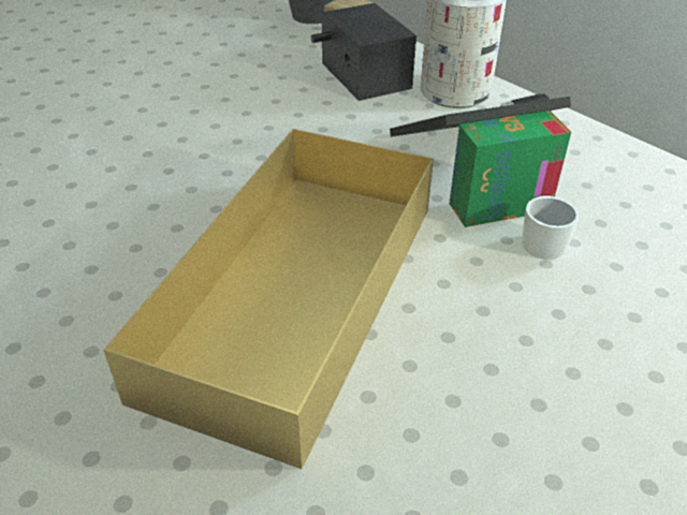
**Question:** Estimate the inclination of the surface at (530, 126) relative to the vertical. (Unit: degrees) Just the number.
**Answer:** 90

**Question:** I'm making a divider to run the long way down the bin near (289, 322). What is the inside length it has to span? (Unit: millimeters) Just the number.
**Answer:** 255

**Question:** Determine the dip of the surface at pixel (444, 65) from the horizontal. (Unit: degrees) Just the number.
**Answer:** 90

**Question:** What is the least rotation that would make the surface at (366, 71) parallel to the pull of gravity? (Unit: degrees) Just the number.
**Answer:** 0

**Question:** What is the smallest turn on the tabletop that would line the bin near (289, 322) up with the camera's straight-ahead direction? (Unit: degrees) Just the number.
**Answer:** 21

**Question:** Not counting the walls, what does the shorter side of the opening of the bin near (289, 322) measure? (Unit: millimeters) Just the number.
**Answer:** 118

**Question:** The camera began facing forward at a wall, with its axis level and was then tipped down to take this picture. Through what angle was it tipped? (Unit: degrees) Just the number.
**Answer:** 42

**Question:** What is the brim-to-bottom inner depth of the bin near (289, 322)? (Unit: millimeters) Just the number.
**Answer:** 50

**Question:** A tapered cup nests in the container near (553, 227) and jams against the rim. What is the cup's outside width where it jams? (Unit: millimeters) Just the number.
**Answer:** 35

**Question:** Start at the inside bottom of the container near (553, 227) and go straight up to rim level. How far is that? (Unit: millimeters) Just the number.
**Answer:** 30

